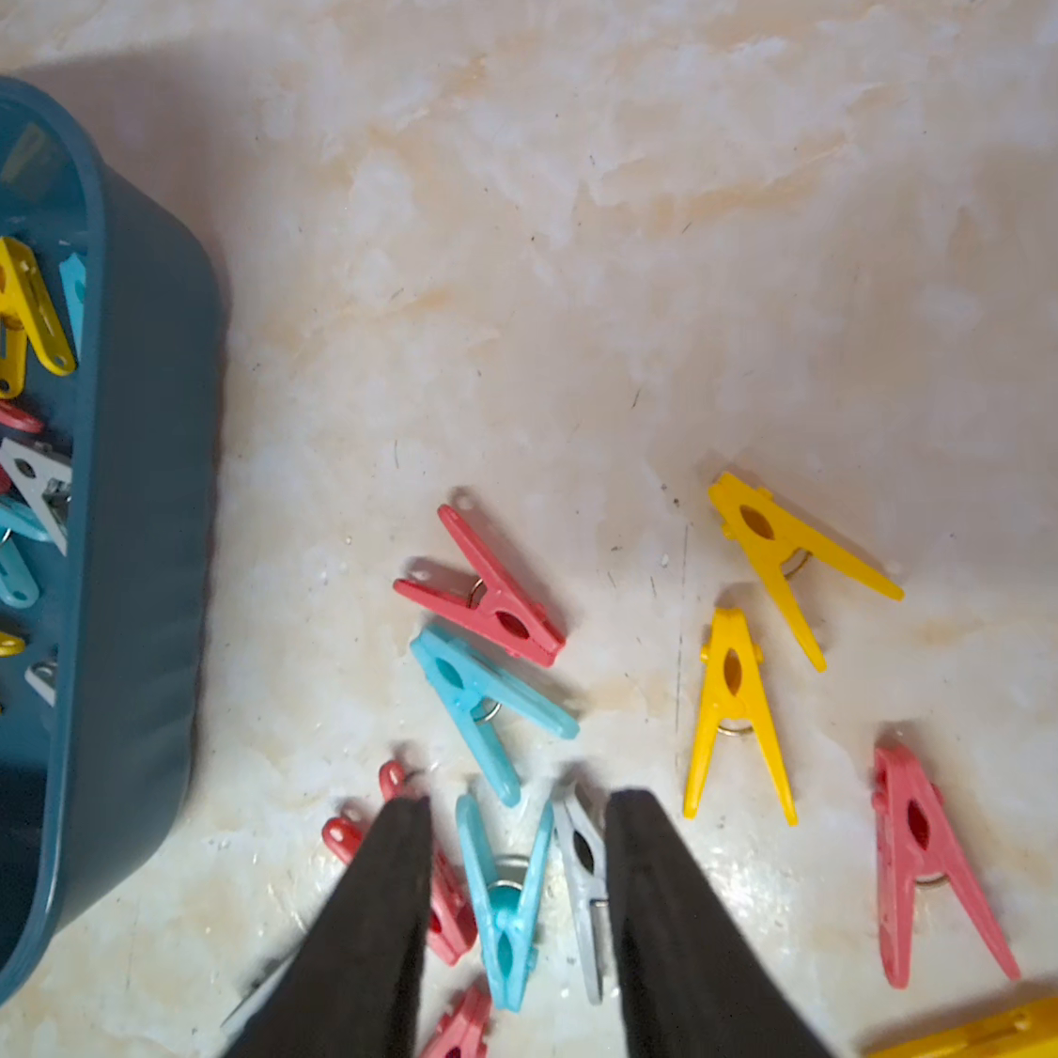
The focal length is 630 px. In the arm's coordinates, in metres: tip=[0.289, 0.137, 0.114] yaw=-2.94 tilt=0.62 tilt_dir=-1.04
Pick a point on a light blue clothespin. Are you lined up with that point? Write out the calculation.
Light blue clothespin: at (506, 946)
Where the gripper would land if lowered vertically: (600, 708)
Error right in the picture ≈ -0.029 m
Error up in the picture ≈ -0.067 m
Picture right, in the arm's axes = (cos(yaw), sin(yaw)) = (cos(-2.94), sin(-2.94)) = (-0.980, -0.200)
Picture up, in the arm's axes = (-sin(yaw), cos(yaw)) = (0.200, -0.980)
Move = error right · picture right + error up · picture up = -0.029 · (-0.980, -0.200) + (-0.067) · (0.200, -0.980) = (0.015, 0.071) m
Target = tip + move = (0.289, 0.137) + (0.015, 0.071) = (0.304, 0.208) m
Length of the move = √(0.015² + 0.071²) = 0.073 m
Lined up (within 0.02 m)? 0.073 ≥ 0.02, so no
